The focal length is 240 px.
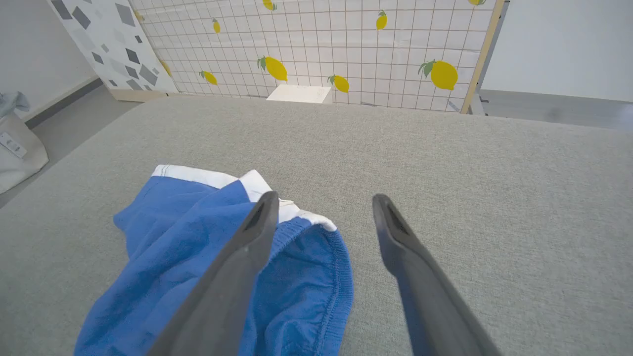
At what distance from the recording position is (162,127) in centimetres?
41.1

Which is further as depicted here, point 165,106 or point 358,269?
point 165,106

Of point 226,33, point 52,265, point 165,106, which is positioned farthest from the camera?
point 226,33

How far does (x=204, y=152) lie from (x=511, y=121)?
1.379 feet

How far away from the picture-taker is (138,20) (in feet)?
3.108

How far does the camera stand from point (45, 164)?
1.076 metres

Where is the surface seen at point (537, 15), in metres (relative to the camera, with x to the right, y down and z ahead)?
(0.662, -0.486, 0.696)

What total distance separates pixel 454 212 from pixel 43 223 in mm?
477

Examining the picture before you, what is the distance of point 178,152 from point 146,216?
0.159 m

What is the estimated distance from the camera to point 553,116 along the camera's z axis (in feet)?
2.739

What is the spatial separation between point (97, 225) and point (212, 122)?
0.207 metres

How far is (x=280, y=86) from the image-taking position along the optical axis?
3.164 ft

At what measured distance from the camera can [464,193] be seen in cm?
23.8

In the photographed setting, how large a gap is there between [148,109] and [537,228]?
63.3cm

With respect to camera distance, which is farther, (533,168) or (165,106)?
(165,106)

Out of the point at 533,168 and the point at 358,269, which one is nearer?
the point at 358,269

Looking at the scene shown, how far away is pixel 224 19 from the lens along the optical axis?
2.759 feet

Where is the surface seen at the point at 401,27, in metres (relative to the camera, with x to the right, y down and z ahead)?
(0.246, -0.428, 0.694)

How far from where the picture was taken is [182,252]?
0.585ft

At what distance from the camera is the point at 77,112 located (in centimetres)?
140.5

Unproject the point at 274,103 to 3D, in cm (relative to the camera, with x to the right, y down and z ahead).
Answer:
(-7.4, -13.1, 43.8)

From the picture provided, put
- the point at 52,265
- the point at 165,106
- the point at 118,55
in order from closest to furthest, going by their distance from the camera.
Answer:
the point at 52,265 → the point at 165,106 → the point at 118,55

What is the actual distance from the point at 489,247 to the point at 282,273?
6.68 inches
